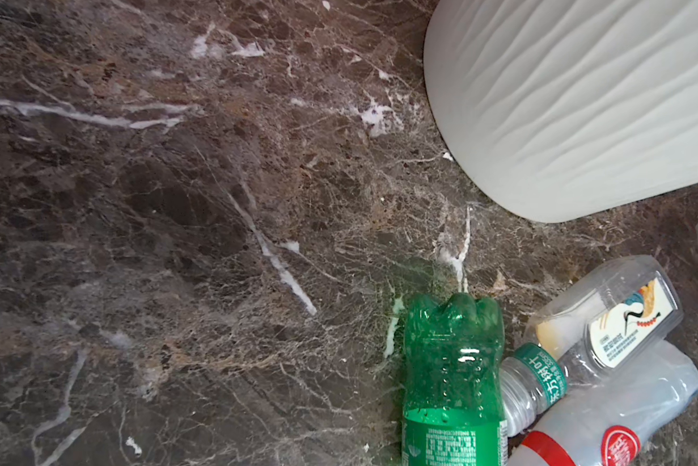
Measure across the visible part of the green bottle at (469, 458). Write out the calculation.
Actual span ≈ 5.7 cm
Edges: (402, 457), (506, 459)
Span in pixels = √((506 − 402)² + (459 − 457)²) = 104 px
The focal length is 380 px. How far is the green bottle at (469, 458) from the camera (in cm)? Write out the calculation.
Depth = focal length × actual span / span in pixels = 380 × 5.7 / 104 = 20.8 cm
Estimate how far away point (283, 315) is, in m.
0.230
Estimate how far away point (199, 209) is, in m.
0.221
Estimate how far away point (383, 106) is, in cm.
28.7
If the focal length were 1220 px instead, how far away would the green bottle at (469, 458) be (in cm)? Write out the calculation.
Depth = focal length × actual span / span in pixels = 1220 × 5.7 / 104 = 66.9 cm
